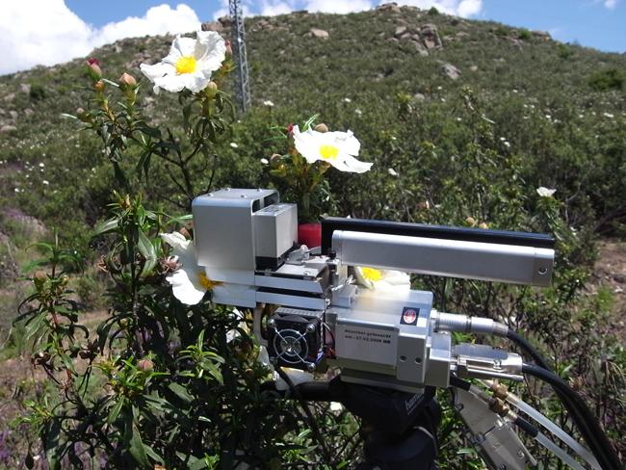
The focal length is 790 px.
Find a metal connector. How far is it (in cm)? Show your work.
Position in the image: (467, 324)
Edges: (430, 317), (508, 329)
Apparent span = √((508 − 430)² + (329 − 317)²) = 79 px
Physical span ≈ 5.4 cm
Depth = focal length × physical span ÷ apparent span = 790 × 5.4 ÷ 79 = 54.0 cm
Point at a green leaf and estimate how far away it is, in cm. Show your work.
Position in the image: (146, 253)
Edges: (142, 230), (150, 272)
Apparent span = √((150 − 142)² + (272 − 230)²) = 43 px
Physical span ≈ 3.3 cm
Depth = focal length × physical span ÷ apparent span = 790 × 3.3 ÷ 43 = 60.6 cm
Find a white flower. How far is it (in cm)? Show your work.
Position in the image: (188, 63)
Edges: (152, 82), (224, 42)
Apparent span = √((224 − 152)² + (82 − 42)²) = 82 px
Physical span ≈ 6.3 cm
Depth = focal length × physical span ÷ apparent span = 790 × 6.3 ÷ 82 = 60.7 cm
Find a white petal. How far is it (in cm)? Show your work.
Position in the image: (350, 164)
Edges: (327, 160), (370, 168)
Apparent span = √((370 − 327)² + (168 − 160)²) = 44 px
Physical span ≈ 3.2 cm
Depth = focal length × physical span ÷ apparent span = 790 × 3.2 ÷ 44 = 57.5 cm
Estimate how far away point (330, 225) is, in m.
0.56
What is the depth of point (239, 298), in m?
0.56
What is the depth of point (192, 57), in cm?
61.0
